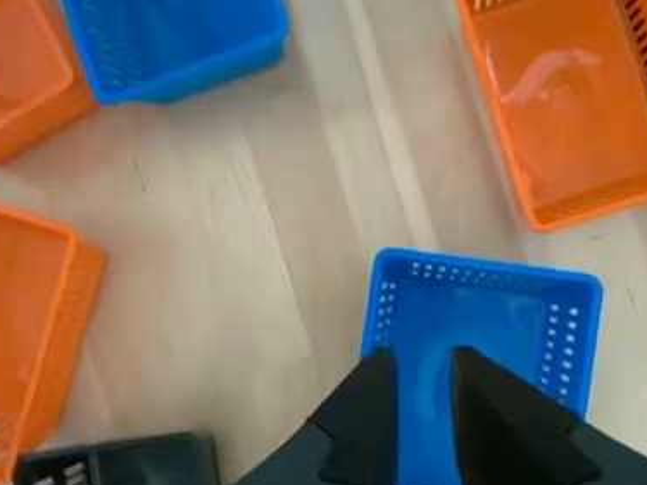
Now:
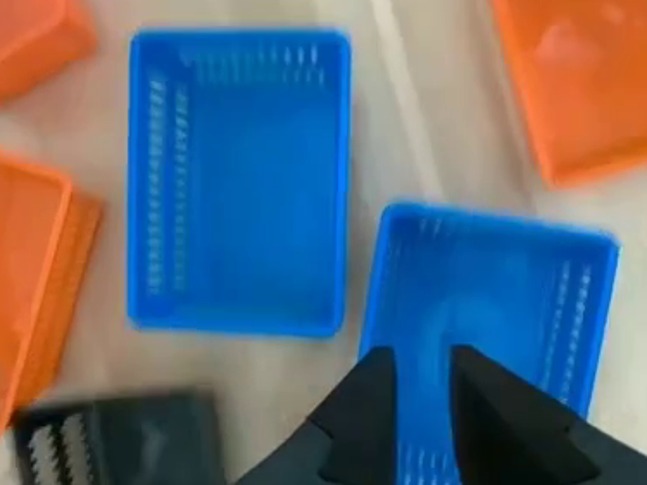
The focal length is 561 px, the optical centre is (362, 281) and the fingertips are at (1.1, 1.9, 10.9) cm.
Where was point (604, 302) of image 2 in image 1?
[591, 342]
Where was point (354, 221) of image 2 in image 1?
[347, 269]
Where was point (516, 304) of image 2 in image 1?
[507, 344]
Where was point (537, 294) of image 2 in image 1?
[527, 334]
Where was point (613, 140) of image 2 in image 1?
[594, 185]
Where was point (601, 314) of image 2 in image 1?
[586, 354]
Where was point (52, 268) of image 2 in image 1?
[58, 316]
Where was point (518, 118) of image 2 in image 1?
[502, 163]
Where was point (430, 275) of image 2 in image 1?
[424, 317]
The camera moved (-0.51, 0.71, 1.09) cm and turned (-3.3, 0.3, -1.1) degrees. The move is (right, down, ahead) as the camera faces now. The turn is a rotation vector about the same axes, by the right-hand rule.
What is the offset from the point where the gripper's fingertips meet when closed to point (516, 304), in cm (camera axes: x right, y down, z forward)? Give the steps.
In image 1: (507, 344)
Lens distortion: small
Corrected for the turn = (507, 344) rotated by (3.3, -0.3, 1.1) degrees = (502, 314)
Parallax in x = 502 - 516 = -14 px
Pixels from centre = 502 - 362 = 140 px
Depth = (focal length * move right - pixels from centre * move ahead) / parallax = (561 * (-0.51) - 140 * 1.09) / (-14) = (-286.11 - 152.6) / (-14) = -438.71 / (-14) = 31.3 cm
Right of the camera = (x - centre x) * depth / focal length = (516 - 362) * 31.3 / 561 = 8.6 cm
Down from the camera = (y - centre y) * depth / focal length = (304 - 281) * 31.3 / 561 = 1.3 cm
Offset = (right, down, depth) - fingertips = (8.6, 1.3, 31.3) - (1.1, 1.9, 10.9) = (7.5, -0.6, 20.4) cm
Would closing now pinch that exact spot? no
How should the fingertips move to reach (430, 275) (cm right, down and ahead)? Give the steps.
In image 1: (424, 317)
Lens distortion: small, but there's too little parallax to triangulate reliably
Estimated depth: about 32.5 cm
Right of the camera = (x - centre x) * depth / focal length = (430 - 362) * 32.5 / 561 = 3.9 cm
Down from the camera = (y - centre y) * depth / focal length = (275 - 281) * 32.5 / 561 = -0.3 cm
Offset = (right, down, depth) - fingertips = (3.9, -0.3, 32.5) - (1.1, 1.9, 10.9) = (2.8, -2.2, 21.6) cm
Would closing now pinch that exact spot? no
